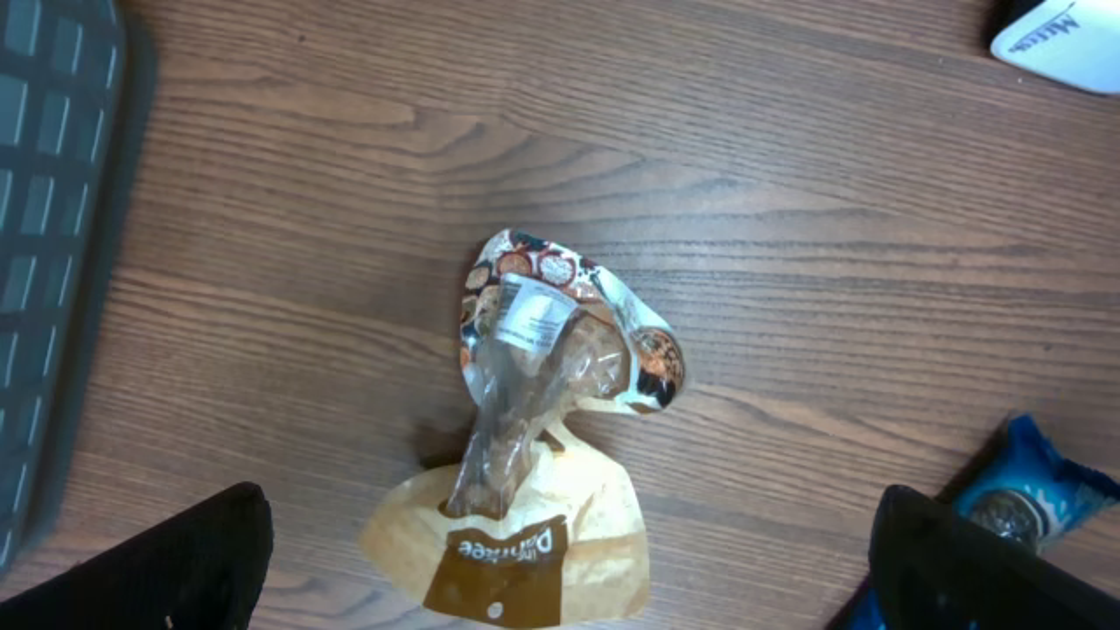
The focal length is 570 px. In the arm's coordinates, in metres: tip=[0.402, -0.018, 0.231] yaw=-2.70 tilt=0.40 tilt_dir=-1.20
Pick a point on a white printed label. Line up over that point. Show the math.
White printed label: pixel (534, 312)
Spot straight below the gripper: (548, 362)
Error right in the image ≈ -0.007 m
Error up in the image ≈ 0.024 m
Image right, in the arm's axes = (cos(yaw), sin(yaw)) = (cos(-2.70), sin(-2.70)) = (-0.904, -0.427)
Image up, in the arm's axes = (-sin(yaw), cos(yaw)) = (0.427, -0.904)
Move = error right · image right + error up · image up = -0.007 · (-0.904, -0.427) + 0.024 · (0.427, -0.904) = (0.017, -0.019) m
Goal = tip + move = (0.402, -0.018) + (0.017, -0.019) = (0.419, -0.037) m
Length of the move = √(0.017² + (-0.019)²) = 0.025 m
Lined up before moving (within 0.02 m)? 0.025 ≥ 0.02, so no
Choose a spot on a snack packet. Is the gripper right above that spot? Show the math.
Snack packet: pixel (503, 536)
Spot straight below the gripper: (548, 362)
Error right in the image ≈ -0.023 m
Error up in the image ≈ -0.090 m
Image right, in the arm's axes = (cos(yaw), sin(yaw)) = (cos(-2.70), sin(-2.70)) = (-0.904, -0.427)
Image up, in the arm's axes = (-sin(yaw), cos(yaw)) = (0.427, -0.904)
Move = error right · image right + error up · image up = -0.023 · (-0.904, -0.427) + (-0.090) · (0.427, -0.904) = (-0.018, 0.091) m
Goal = tip + move = (0.402, -0.018) + (-0.018, 0.091) = (0.384, 0.073) m
Length of the move = √((-0.018)² + 0.091²) = 0.093 m
Lined up (within 0.02 m)? 0.093 ≥ 0.02, so no
